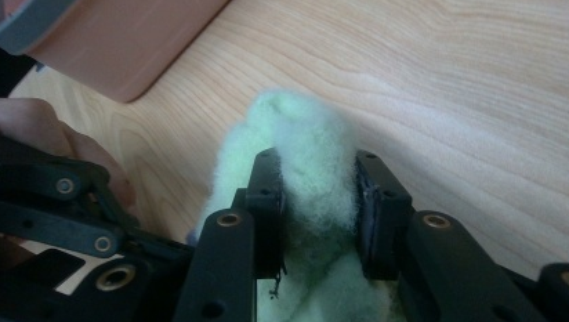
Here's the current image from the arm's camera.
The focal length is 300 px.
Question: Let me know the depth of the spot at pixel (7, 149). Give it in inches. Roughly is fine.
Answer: approx. 4 in

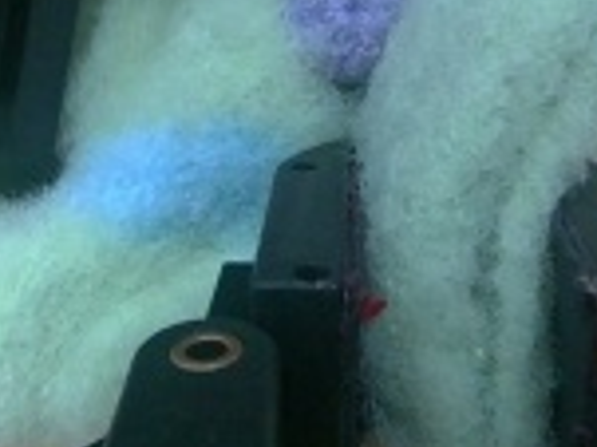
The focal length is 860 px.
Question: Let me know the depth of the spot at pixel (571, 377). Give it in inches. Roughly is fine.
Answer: approx. 3 in

